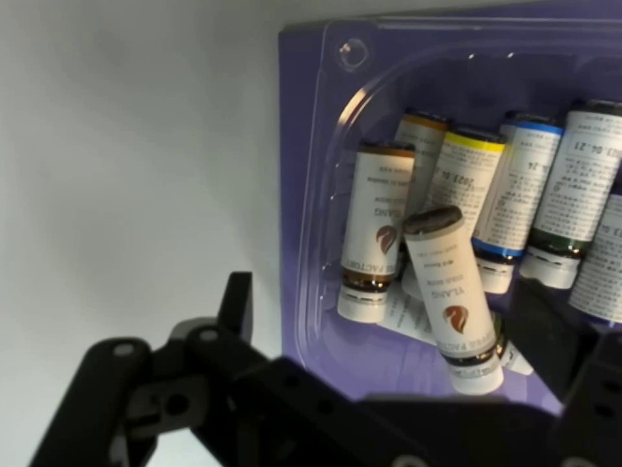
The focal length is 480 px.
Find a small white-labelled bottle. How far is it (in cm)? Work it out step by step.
Position in the image: (385, 157)
Endpoints: (359, 321), (387, 142)
Span in the image = sqrt((387 - 359)^2 + (321 - 142)^2) = 181 px
Actual span ≈ 7.8 cm
Depth = focal length * actual span / span in the image = 480 * 7.8 / 181 = 20.7 cm
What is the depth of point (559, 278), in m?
0.203
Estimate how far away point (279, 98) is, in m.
0.253
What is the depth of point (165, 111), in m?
0.277
